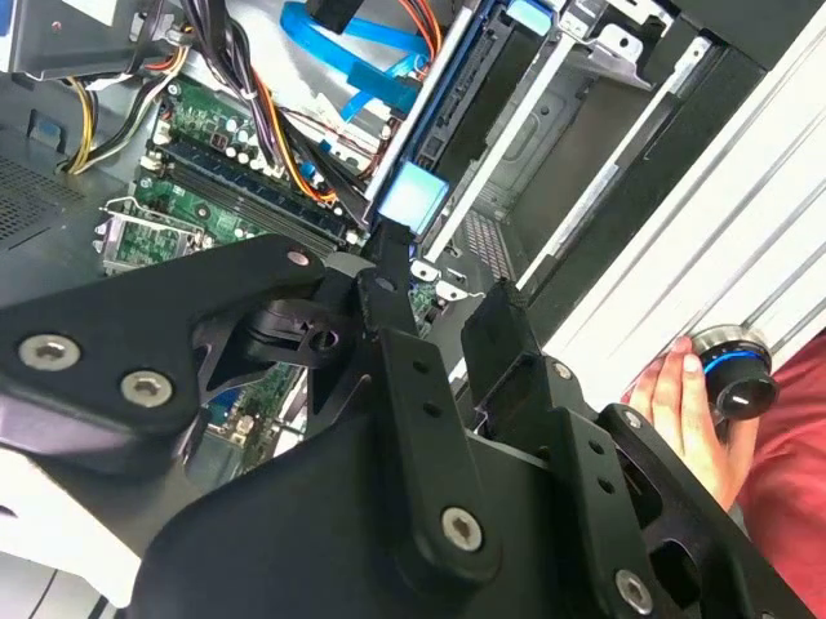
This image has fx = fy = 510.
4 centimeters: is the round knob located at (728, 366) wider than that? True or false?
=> true
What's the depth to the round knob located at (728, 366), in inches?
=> 16.1
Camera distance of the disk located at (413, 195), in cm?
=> 22.4
